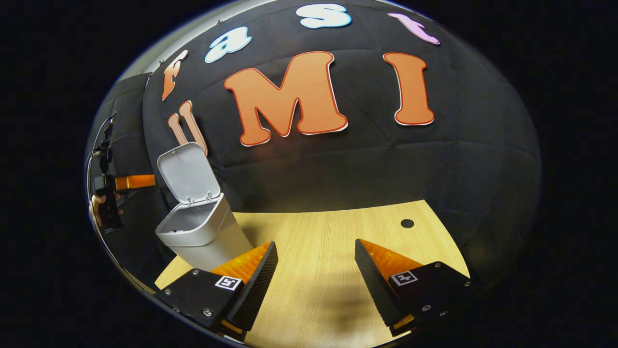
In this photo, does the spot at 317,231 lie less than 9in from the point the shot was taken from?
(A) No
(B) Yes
A
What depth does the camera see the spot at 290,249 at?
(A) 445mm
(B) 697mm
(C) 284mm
A
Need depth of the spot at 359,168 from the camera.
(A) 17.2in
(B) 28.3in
A
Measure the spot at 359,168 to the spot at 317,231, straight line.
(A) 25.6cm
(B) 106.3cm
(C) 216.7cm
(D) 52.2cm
A
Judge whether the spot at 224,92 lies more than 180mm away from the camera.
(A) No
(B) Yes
B
